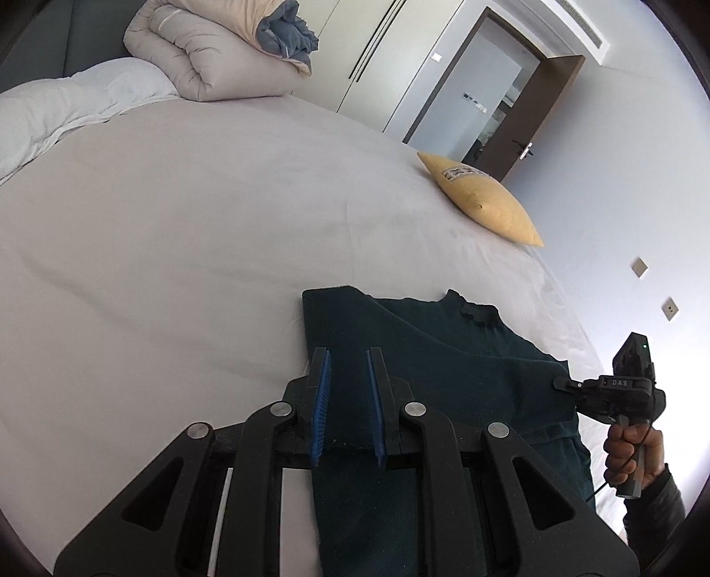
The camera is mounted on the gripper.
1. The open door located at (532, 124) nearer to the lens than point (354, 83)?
No
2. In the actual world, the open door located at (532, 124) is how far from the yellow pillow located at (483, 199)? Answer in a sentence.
Going straight from the open door located at (532, 124) to the yellow pillow located at (483, 199) covers 2.28m.
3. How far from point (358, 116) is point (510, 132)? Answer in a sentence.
Point (510, 132) and point (358, 116) are 1.72m apart.
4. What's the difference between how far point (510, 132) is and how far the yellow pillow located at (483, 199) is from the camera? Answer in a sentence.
Relative to the yellow pillow located at (483, 199), point (510, 132) is further back by 1.42m.
